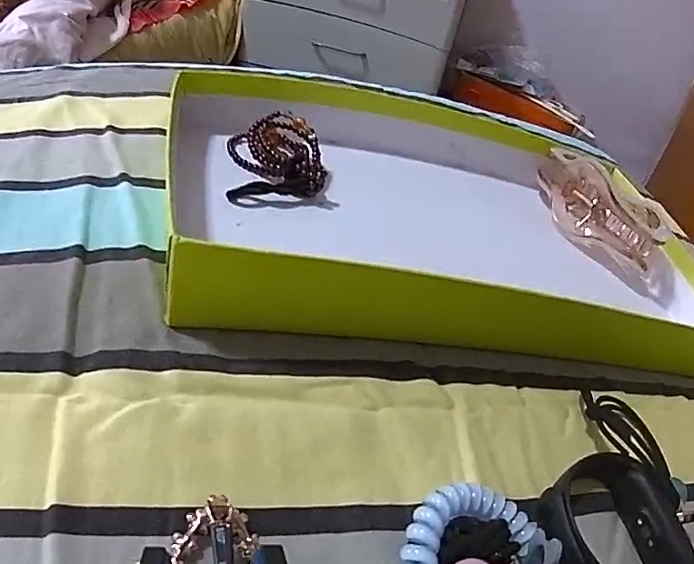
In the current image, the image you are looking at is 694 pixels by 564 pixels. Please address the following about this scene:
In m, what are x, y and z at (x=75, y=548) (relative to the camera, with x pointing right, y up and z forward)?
(-0.062, -0.061, 0.108)

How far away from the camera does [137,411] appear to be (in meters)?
0.142

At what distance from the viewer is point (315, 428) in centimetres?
15.7

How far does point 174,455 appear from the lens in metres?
0.136

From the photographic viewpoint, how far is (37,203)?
0.663 ft

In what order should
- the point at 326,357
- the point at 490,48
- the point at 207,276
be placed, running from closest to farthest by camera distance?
the point at 207,276, the point at 326,357, the point at 490,48

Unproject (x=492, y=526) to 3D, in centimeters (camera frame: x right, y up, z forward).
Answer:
(4.1, -6.0, 13.3)

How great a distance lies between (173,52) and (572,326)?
850 millimetres

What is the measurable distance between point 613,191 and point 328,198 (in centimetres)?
16.1

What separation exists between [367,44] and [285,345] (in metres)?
0.934

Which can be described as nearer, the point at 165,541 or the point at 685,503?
the point at 165,541

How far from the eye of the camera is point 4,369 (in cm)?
13.9

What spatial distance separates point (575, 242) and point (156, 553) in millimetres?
275

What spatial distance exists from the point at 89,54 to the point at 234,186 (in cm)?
59.4

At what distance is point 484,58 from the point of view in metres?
1.300

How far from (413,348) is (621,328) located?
0.091 metres

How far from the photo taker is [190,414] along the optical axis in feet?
0.483

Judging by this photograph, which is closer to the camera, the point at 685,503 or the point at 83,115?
the point at 685,503

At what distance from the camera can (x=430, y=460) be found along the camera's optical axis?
161mm

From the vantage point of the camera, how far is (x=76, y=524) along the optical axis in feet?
0.370

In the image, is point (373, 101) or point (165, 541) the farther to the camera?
point (373, 101)

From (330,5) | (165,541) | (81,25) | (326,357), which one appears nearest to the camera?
(165,541)

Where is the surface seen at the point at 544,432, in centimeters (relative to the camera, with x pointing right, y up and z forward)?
(7.2, -4.8, 18.5)
